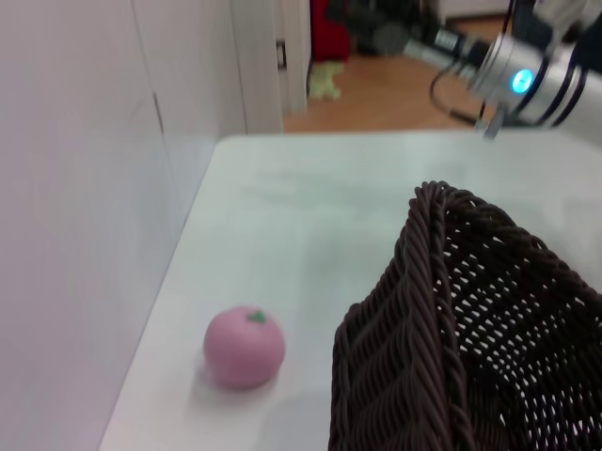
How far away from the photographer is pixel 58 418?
14.38 inches

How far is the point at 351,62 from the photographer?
2806 millimetres

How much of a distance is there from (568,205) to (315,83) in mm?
2121

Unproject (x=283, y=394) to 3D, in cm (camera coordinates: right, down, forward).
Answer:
(-0.9, 13.1, 45.2)

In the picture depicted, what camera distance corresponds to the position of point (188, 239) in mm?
617

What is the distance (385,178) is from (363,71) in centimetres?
213.1

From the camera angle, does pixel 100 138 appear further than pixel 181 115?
No

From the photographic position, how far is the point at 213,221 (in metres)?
0.642

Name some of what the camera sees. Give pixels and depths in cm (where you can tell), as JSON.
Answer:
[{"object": "basket", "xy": [451, 348]}, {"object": "peach", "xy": [245, 346], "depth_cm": 43.2}, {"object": "white wall", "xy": [75, 235], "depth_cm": 40.3}]

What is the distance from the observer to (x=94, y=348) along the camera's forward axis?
41.7 centimetres

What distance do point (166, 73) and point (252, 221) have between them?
181 mm

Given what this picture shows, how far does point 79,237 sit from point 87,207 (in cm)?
2.7

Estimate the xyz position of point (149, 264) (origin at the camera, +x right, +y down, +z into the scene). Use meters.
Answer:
(-0.135, 0.034, 0.531)

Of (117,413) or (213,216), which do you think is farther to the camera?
(213,216)

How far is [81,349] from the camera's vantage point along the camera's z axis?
1.302ft

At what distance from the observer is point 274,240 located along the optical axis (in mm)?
608

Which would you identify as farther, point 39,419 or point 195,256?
point 195,256

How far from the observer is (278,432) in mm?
426
